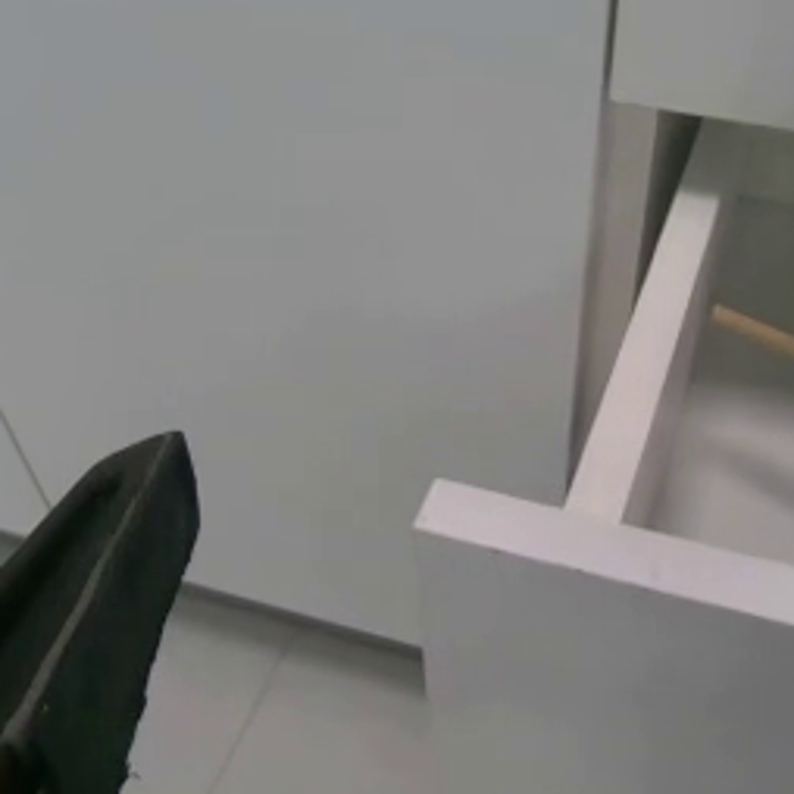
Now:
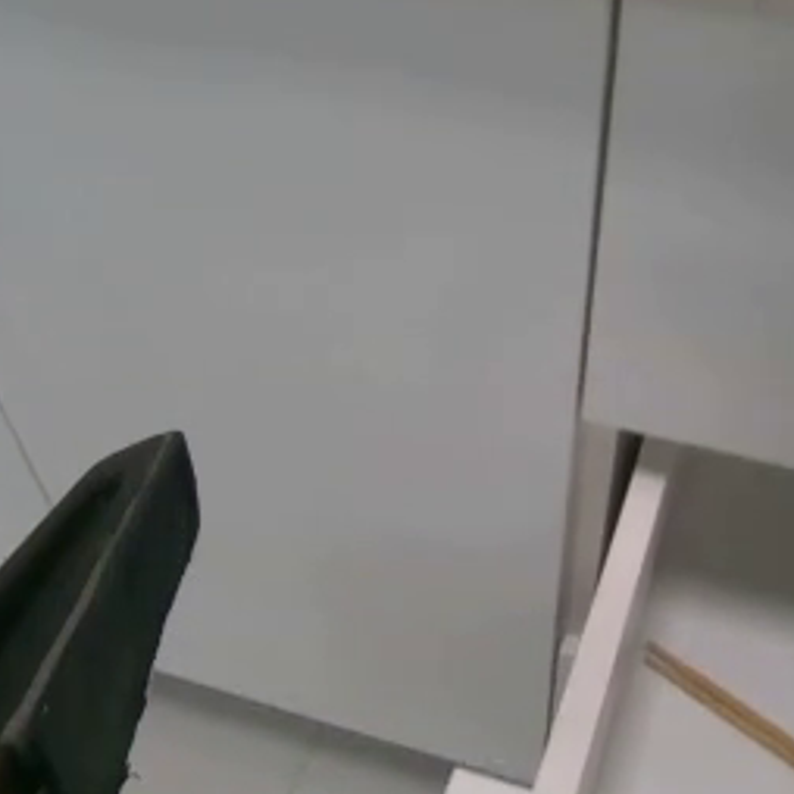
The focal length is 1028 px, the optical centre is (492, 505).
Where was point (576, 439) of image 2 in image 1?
[603, 120]
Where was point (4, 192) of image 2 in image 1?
out of view
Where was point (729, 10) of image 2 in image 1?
out of view
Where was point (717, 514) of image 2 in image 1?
[771, 307]
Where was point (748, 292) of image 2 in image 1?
out of view
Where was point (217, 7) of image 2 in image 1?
out of view
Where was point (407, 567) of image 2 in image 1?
[386, 361]
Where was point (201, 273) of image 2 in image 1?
out of view
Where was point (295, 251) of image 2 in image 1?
out of view
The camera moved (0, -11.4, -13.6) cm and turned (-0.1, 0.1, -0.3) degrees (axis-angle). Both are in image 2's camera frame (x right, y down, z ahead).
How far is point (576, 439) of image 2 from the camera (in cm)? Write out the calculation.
Same point in image 1: (603, 120)
Lens distortion: small
With the camera's turn undone = (603, 120) rotated by (0.1, -0.1, 0.3) degrees = (603, 119)
Disparity in y = 119 - 439 = -320 px
Pixels from centre = 119 - 505 = -386 px
Depth = (focal length · move down - pixels from centre · move ahead) / disparity = (1028 · (-11.4) - (-386) · (-13.6)) / (-320) = (-11719.2 - 5249.6) / (-320) = -16968.8 / (-320) = 53.0 cm
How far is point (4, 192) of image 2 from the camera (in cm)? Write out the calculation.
Same point in image 1: out of view, so can't triangulate
Estimated depth ≈ 51.1 cm
